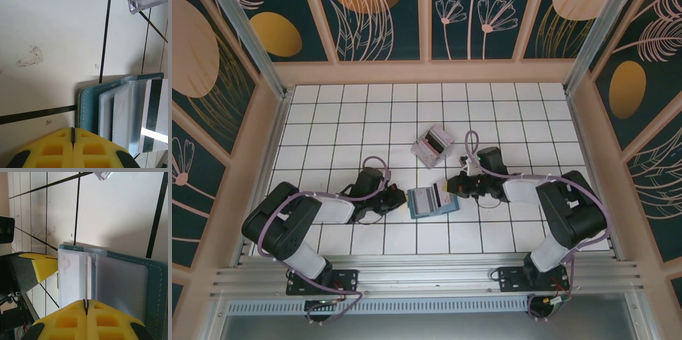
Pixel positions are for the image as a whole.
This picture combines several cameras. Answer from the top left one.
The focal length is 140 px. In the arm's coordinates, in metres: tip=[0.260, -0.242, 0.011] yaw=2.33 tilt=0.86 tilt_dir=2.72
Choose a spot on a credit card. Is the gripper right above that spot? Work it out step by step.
Credit card: pixel (161, 115)
Spot straight below the gripper: (68, 133)
Error right in the picture ≈ 0.107 m
Error up in the picture ≈ -0.009 m, after correcting for the viewing angle (in raw pixels, the point is above the landing spot)
Picture right, in the arm's axes = (cos(yaw), sin(yaw)) = (cos(2.33), sin(2.33)) = (-0.688, 0.725)
Picture up, in the arm's axes = (-sin(yaw), cos(yaw)) = (-0.725, -0.688)
Move = error right * picture right + error up * picture up = 0.107 * (-0.688, 0.725) + (-0.009) * (-0.725, -0.688) = (-0.067, 0.084) m
New position = tip + move = (0.260, -0.242) + (-0.067, 0.084) = (0.193, -0.158) m
Distance to move = sqrt((-0.067)^2 + 0.084^2) = 0.107 m
Lined up (within 0.02 m)? 0.107 >= 0.02, so no
